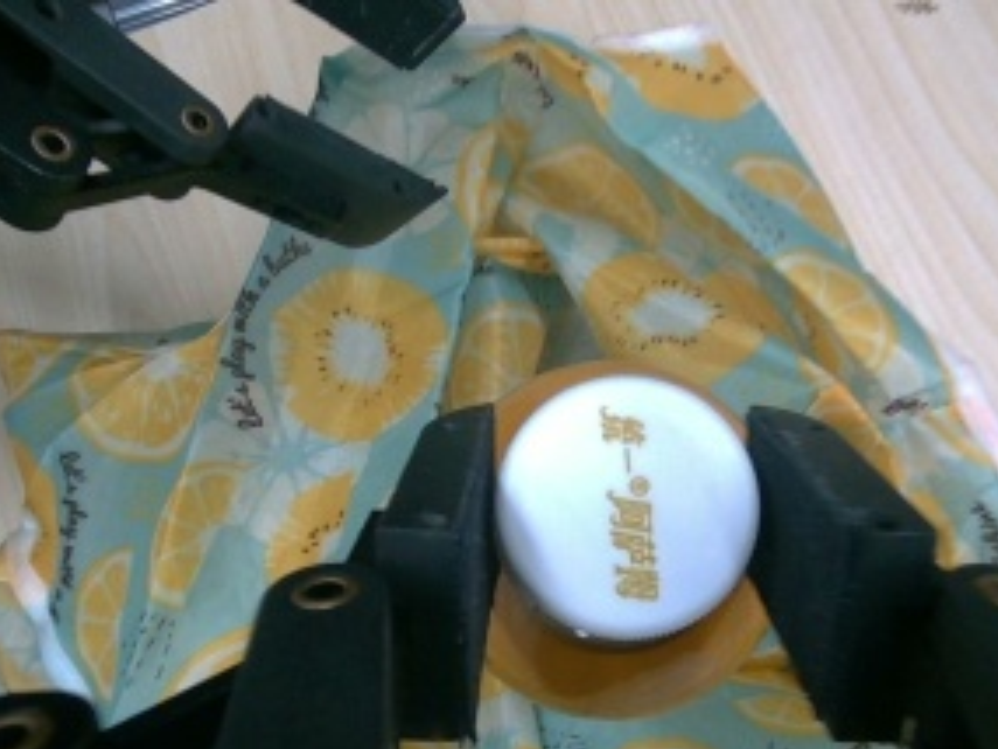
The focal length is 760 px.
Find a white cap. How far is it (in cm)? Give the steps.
Pixel: (625, 484)
Edge pixels: (628, 376), (628, 642)
Size in the image = 642 − 376 = 266 px
Real size ≈ 3.2 cm
Distance from the camera = focal length × real size ÷ size in the image = 760 × 3.2 ÷ 266 = 9.1 cm
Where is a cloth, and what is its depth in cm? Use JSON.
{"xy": [632, 236], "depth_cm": 20.4}
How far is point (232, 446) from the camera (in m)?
0.181
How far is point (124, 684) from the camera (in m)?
0.172
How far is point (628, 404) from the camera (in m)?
0.093
